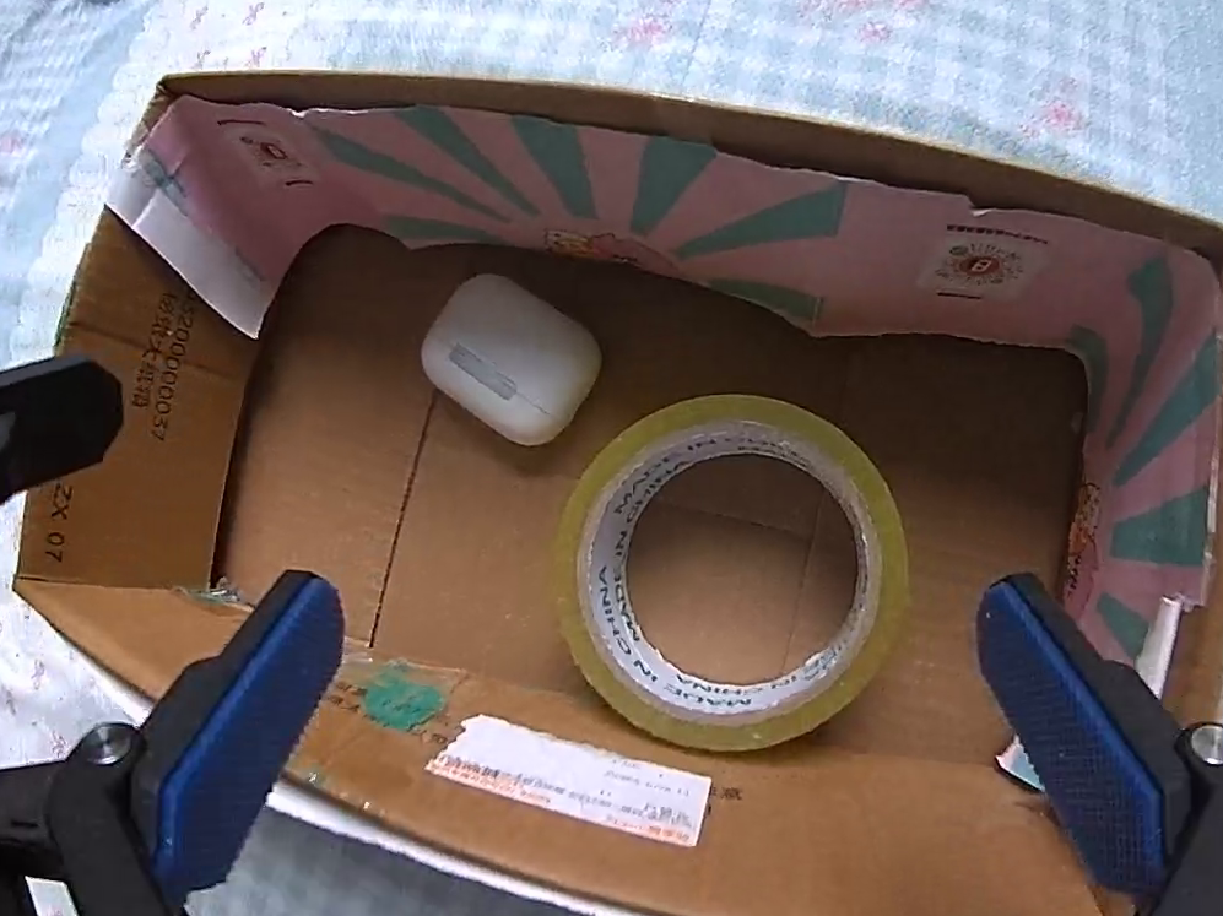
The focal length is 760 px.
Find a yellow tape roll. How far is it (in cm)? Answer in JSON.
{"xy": [683, 708], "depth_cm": 18.6}
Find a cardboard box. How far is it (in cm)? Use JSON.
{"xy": [308, 442], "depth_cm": 26.0}
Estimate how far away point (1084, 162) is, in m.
0.235
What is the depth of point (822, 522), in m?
0.229
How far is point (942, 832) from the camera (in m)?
0.153
